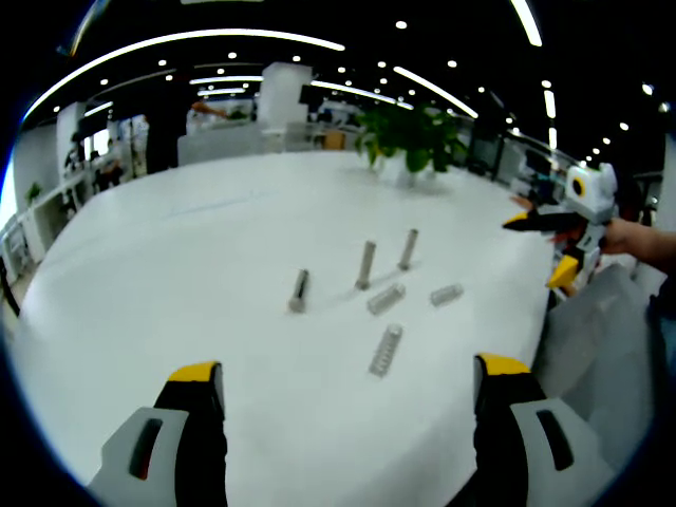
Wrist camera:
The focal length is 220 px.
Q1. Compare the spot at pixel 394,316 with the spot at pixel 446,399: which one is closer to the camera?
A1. The spot at pixel 446,399.

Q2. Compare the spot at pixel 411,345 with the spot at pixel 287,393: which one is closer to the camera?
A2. The spot at pixel 287,393.

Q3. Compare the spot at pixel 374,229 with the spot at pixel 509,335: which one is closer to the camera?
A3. The spot at pixel 509,335.

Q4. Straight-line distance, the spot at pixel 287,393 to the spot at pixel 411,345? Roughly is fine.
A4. 122 millimetres.

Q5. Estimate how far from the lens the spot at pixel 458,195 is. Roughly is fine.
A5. 733 millimetres.

